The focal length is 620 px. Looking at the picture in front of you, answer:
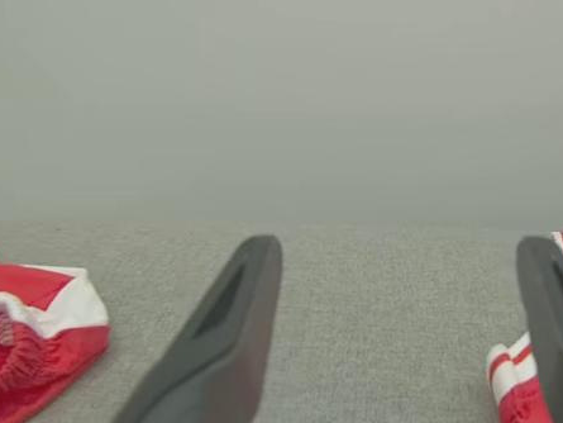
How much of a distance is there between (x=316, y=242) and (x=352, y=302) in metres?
0.08

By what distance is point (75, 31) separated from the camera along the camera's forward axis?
0.68 m

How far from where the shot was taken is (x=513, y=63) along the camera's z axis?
0.59m

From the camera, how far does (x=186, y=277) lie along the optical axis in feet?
1.16

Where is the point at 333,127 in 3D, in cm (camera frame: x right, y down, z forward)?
(5.8, -8.9, 66.4)

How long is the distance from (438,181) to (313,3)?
0.23 m

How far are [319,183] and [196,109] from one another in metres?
0.15

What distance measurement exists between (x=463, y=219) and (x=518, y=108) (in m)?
0.14

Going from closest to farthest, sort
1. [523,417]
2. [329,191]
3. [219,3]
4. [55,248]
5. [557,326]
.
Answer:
1. [557,326]
2. [523,417]
3. [55,248]
4. [219,3]
5. [329,191]

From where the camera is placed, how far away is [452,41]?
593mm

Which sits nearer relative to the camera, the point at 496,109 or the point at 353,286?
the point at 353,286

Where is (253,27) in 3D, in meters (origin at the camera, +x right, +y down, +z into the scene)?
(-0.024, -0.183, 0.635)

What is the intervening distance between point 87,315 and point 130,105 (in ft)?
1.46

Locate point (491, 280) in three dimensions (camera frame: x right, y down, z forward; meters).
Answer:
(0.115, 0.038, 0.324)

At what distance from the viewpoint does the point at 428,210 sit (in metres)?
0.68

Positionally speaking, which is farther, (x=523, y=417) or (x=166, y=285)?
(x=166, y=285)

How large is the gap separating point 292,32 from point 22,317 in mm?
440

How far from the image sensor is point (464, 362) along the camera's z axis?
0.859 ft

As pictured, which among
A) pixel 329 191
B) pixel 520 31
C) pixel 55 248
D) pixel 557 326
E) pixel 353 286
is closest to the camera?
pixel 557 326

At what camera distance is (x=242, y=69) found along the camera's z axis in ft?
2.16

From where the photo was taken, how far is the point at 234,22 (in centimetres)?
63.8

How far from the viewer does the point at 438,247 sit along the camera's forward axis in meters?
0.37

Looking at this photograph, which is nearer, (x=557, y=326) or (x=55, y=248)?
(x=557, y=326)
